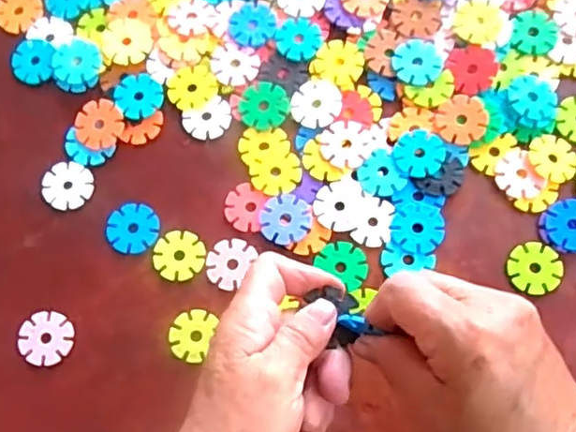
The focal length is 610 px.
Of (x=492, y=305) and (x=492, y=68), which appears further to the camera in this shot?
(x=492, y=68)

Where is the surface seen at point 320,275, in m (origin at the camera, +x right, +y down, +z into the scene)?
(0.017, 0.031, 0.304)

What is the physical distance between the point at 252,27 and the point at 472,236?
0.199 metres

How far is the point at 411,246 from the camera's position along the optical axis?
36.8cm

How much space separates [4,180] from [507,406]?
327 millimetres

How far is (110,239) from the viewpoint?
377 millimetres

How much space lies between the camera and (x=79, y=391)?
343 millimetres

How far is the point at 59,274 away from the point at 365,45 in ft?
0.796

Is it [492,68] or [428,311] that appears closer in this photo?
[428,311]

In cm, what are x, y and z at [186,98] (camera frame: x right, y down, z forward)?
(-6.5, -7.2, 41.2)

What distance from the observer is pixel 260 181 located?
388 mm

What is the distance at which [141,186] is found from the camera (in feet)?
1.294

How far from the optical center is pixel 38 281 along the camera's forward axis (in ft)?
1.214

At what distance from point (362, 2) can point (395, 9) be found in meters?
0.022

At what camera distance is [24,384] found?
13.56 inches

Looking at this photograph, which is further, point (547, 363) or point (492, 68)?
point (492, 68)

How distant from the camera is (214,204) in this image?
38.6 cm

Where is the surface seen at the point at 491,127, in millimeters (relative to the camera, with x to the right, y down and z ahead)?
(127, -51, 390)

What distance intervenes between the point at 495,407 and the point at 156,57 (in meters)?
0.311

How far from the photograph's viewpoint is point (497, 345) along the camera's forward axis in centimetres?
23.0

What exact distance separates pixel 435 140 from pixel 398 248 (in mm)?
74
